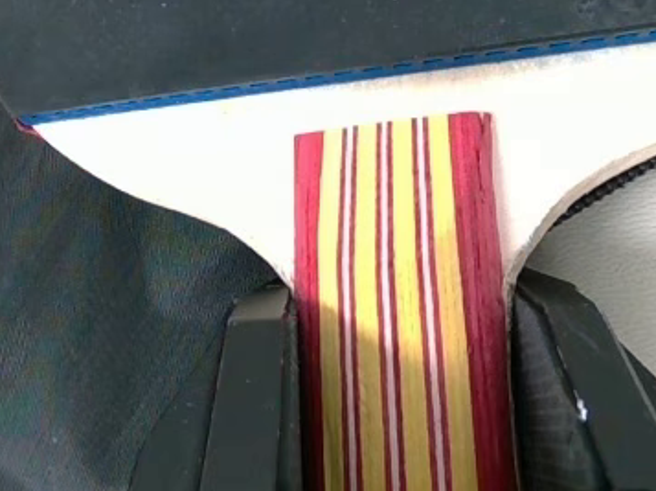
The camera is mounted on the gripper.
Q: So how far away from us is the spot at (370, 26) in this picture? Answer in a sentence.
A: From the look of it, the spot at (370, 26) is 9.8 cm from the camera.
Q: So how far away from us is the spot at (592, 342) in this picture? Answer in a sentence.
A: From the look of it, the spot at (592, 342) is 7.0 cm from the camera.
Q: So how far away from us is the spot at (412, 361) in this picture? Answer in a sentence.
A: From the look of it, the spot at (412, 361) is 7.5 cm from the camera.
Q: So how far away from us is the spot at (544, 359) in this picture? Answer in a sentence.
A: From the look of it, the spot at (544, 359) is 7.0 cm from the camera.
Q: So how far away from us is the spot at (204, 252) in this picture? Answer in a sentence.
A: From the look of it, the spot at (204, 252) is 11.6 cm from the camera.
